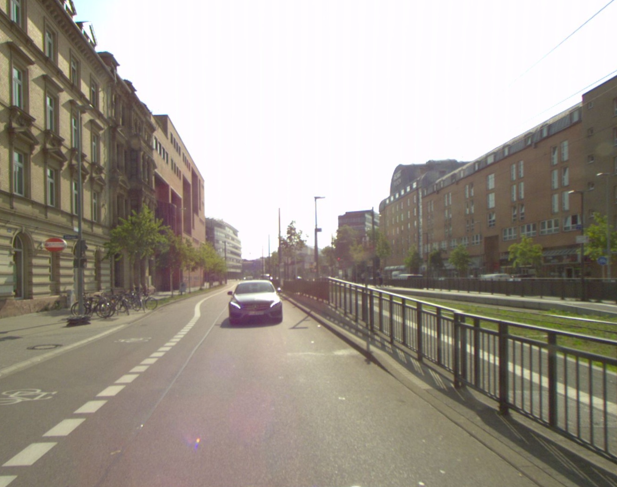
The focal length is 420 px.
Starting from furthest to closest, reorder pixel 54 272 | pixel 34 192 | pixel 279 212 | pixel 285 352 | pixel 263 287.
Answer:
pixel 279 212, pixel 54 272, pixel 34 192, pixel 263 287, pixel 285 352

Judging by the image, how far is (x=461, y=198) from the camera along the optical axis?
7596 centimetres

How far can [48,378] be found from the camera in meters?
6.78

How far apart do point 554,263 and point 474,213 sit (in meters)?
20.3

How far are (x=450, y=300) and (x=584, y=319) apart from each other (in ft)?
34.4

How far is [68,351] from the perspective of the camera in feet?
30.6

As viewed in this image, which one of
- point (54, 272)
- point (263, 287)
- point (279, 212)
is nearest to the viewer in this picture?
point (263, 287)

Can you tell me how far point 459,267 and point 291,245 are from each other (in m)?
48.8

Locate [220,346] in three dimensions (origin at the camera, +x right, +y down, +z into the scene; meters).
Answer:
(-2.20, 2.52, 9.94)

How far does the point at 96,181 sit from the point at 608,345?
1034 inches

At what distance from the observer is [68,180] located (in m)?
22.2

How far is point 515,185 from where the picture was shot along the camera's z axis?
61.4 metres

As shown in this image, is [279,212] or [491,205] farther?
[491,205]

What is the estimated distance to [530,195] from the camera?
2271 inches

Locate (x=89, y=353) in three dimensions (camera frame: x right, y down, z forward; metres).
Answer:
(-5.23, 2.61, 9.25)

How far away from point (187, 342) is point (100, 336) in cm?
339

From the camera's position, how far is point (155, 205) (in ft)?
121

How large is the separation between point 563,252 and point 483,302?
1363 inches

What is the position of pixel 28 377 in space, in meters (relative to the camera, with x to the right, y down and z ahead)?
(-5.10, 2.41, 6.88)

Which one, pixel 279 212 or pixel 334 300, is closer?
pixel 334 300

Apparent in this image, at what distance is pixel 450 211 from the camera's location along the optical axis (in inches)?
3157

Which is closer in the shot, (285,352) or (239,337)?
(285,352)

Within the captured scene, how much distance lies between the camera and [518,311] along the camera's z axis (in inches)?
739
